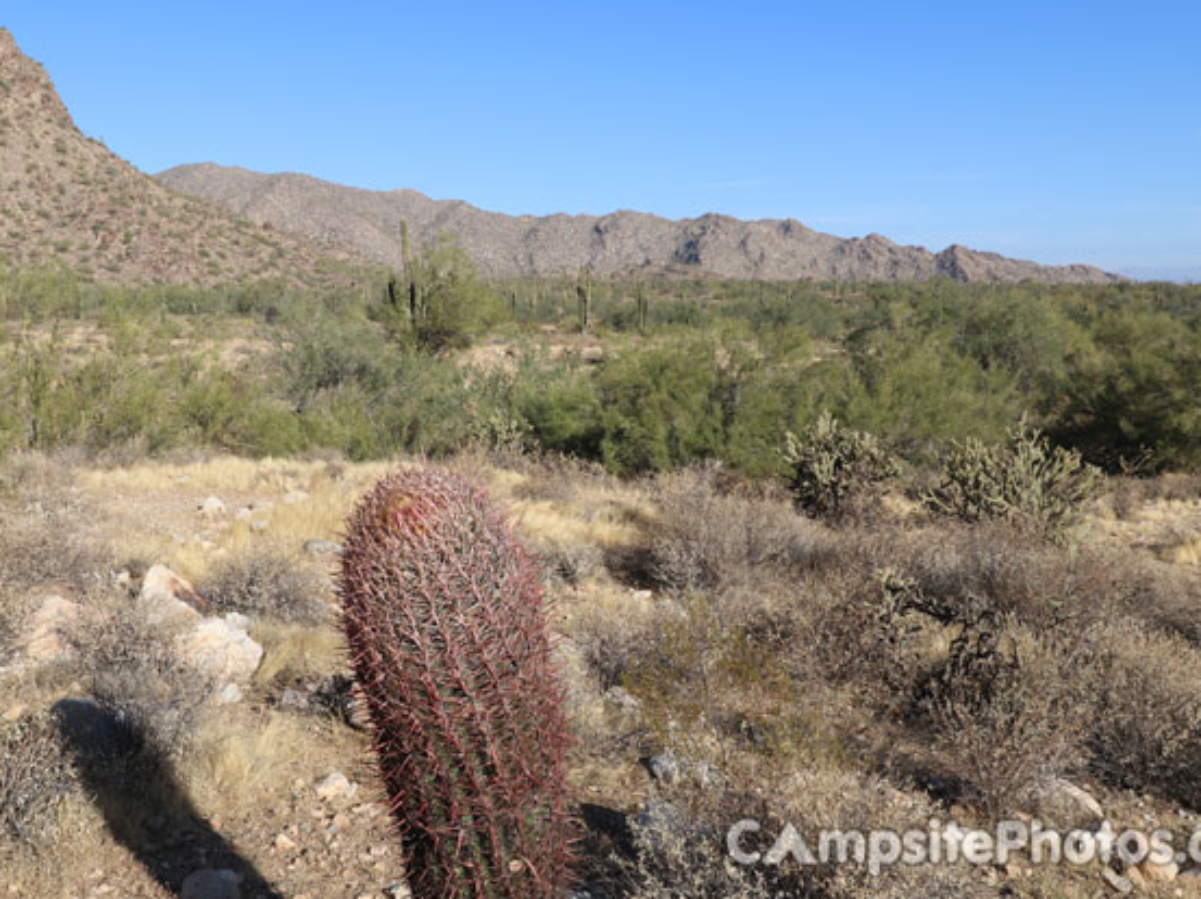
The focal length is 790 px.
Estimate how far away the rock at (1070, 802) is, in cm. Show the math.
Endpoints: (1036, 791), (1104, 820)
Actual span ≈ 34.8 cm
Apparent span = √((1104 - 1036)² + (820 - 791)²) = 74 px
Distance from the camera = focal length · actual span / apparent span = 790 · 34.8 / 74 = 371.5 cm
